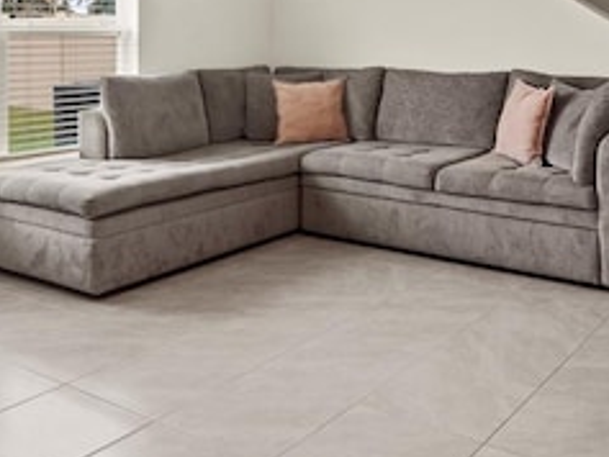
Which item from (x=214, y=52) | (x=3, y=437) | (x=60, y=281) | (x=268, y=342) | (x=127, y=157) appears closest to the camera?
(x=3, y=437)

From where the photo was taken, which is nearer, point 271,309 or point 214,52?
point 271,309

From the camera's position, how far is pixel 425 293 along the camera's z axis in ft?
12.6

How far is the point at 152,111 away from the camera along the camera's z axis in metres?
4.80

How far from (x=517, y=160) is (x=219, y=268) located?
5.31 feet

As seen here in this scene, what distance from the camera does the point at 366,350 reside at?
3.15 m

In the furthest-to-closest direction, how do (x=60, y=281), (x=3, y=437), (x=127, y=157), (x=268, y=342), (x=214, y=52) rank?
(x=214, y=52) > (x=127, y=157) > (x=60, y=281) > (x=268, y=342) > (x=3, y=437)

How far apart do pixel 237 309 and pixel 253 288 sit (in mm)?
301

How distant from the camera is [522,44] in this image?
200 inches

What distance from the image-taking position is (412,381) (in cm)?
288

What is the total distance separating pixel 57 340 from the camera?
130 inches

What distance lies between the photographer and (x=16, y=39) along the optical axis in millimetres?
4506

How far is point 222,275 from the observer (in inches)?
163

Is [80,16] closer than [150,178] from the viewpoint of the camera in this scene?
No

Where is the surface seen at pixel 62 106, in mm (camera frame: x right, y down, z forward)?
(-1358, -697, 4818)

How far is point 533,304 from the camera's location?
367cm

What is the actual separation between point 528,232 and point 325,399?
1.70 meters

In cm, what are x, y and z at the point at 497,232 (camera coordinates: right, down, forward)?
(93, 1, 413)

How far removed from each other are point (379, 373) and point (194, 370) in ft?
2.05

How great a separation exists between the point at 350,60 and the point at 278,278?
89.9 inches

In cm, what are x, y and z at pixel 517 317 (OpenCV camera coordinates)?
(87, 35, 350)

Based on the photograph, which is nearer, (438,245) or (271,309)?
(271,309)

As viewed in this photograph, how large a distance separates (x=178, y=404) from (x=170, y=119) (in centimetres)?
251
